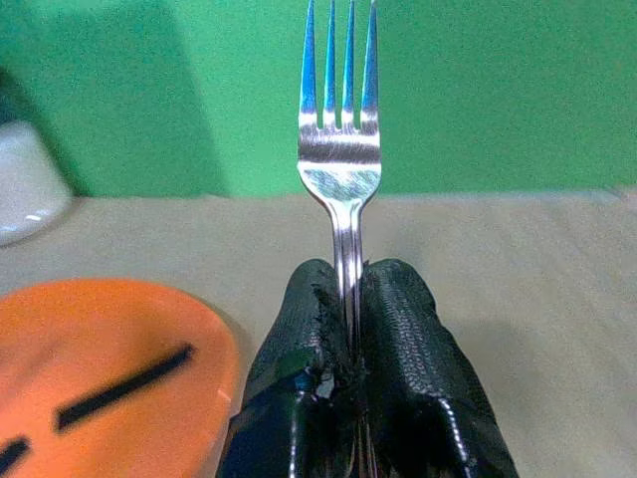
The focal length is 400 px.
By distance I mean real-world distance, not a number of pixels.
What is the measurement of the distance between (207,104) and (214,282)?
6.72 inches

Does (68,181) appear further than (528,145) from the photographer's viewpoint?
Yes

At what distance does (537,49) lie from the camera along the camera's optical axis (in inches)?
11.59

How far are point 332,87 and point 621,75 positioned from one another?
0.948ft

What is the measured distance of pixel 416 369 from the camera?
61 mm

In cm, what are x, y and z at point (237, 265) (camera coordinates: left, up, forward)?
(6.9, -2.6, 34.0)

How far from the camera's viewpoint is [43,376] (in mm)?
256

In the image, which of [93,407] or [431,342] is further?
[93,407]

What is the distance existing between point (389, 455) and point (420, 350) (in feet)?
0.06

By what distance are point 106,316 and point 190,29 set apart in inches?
9.49

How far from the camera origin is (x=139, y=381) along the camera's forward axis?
244 millimetres

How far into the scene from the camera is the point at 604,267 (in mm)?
286

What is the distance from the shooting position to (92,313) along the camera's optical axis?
295mm

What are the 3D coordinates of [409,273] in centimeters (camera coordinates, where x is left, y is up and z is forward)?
(-2.0, -0.8, 8.8)

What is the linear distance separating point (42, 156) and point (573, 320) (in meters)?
0.50

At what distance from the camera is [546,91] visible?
0.31m

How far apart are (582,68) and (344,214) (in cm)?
29.1

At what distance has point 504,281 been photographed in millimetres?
287

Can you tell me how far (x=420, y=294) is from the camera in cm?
7.9

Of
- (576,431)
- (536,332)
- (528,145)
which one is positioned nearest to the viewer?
(576,431)

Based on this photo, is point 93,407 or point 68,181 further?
point 68,181

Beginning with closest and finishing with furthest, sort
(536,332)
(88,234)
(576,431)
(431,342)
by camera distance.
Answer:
(431,342) → (576,431) → (536,332) → (88,234)

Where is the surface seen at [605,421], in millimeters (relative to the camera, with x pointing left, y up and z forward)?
(-144, -94, 203)
